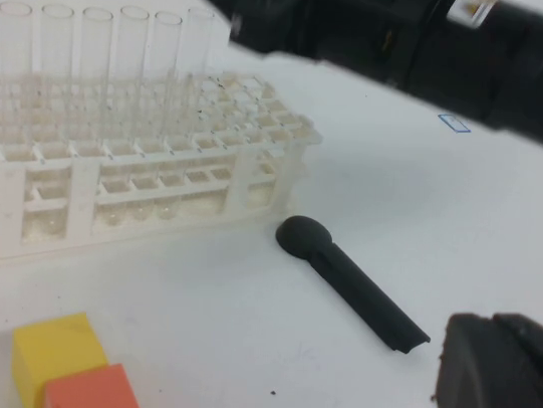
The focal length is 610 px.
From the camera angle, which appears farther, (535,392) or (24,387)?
(24,387)

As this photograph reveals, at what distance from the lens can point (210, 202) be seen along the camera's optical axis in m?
0.454

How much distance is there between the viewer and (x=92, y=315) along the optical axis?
0.359m

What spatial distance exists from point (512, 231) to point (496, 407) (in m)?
0.491

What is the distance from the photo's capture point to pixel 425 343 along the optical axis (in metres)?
0.398

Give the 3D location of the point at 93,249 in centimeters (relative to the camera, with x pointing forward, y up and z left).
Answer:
(40.5, -3.1, 11.9)

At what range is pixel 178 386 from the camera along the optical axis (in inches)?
12.95

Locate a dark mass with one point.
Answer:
[509, 377]

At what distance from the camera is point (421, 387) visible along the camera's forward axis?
1.202 ft

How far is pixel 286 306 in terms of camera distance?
1.312ft

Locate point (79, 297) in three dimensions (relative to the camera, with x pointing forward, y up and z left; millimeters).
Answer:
(368, -57, 117)

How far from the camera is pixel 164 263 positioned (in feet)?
1.343

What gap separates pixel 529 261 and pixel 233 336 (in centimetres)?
26.9

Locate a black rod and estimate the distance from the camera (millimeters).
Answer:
[348,282], 420 millimeters

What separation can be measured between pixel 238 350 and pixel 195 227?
0.119 m

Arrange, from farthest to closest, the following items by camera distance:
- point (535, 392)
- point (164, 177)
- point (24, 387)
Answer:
point (164, 177)
point (24, 387)
point (535, 392)

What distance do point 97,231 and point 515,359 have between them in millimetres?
344

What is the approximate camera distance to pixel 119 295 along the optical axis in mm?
376

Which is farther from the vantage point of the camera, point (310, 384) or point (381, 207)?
point (381, 207)
